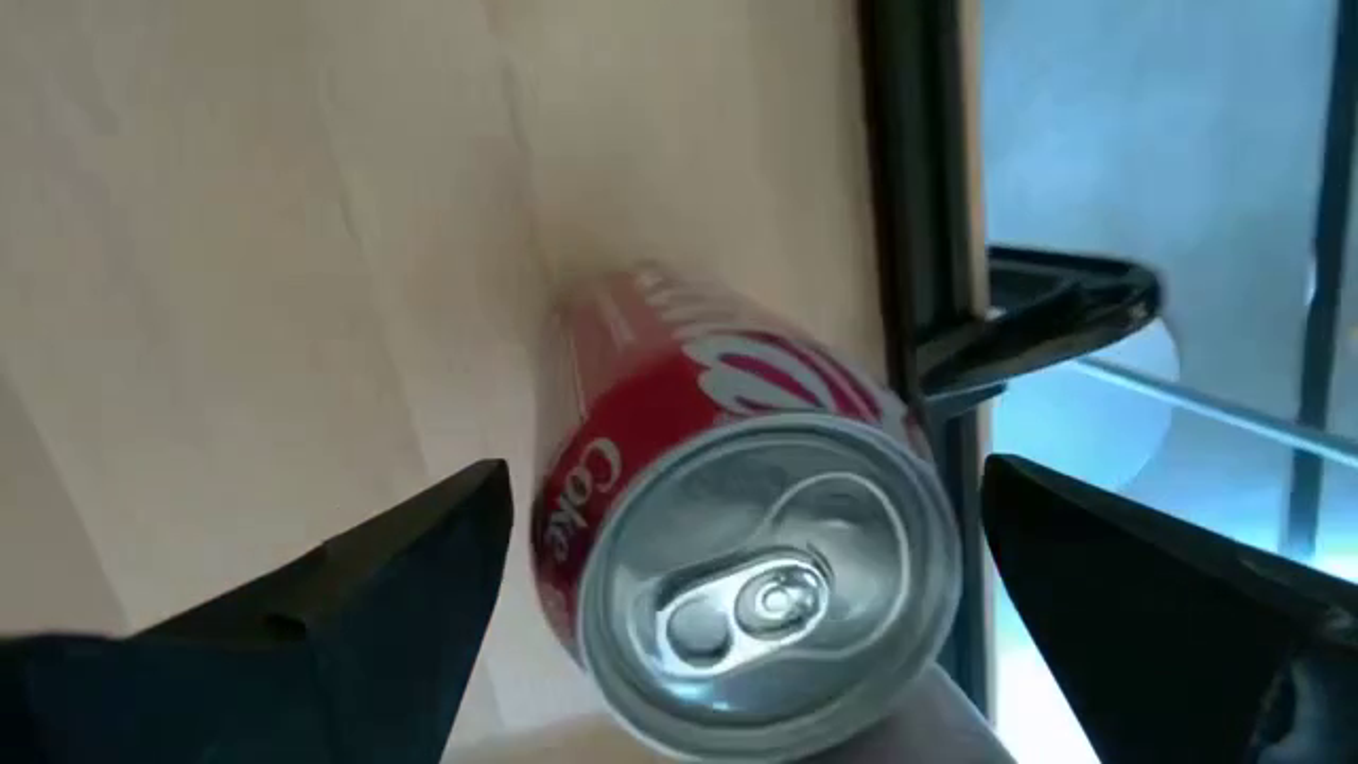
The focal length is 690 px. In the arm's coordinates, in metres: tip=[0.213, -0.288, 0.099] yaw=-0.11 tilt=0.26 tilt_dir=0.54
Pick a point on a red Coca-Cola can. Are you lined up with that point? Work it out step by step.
Red Coca-Cola can: pixel (747, 533)
Spot straight below the gripper: (742, 498)
Gap right in the image: about -0.004 m
Gap up in the image: about 0.002 m
Image right, in the arm's axes = (cos(yaw), sin(yaw)) = (cos(-0.11), sin(-0.11)) = (0.994, -0.110)
Image up, in the arm's axes = (-sin(yaw), cos(yaw)) = (0.110, 0.994)
Move = gap right * image right + gap up * image up = -0.004 * (0.994, -0.110) + 0.002 * (0.110, 0.994) = (-0.004, 0.002) m
Target = tip + move = (0.213, -0.288) + (-0.004, 0.002) = (0.209, -0.286) m
Distance to move = sqrt((-0.004)^2 + 0.002^2) = 0.004 m
Lined up (within 0.02 m)? 0.004 < 0.02, so yes
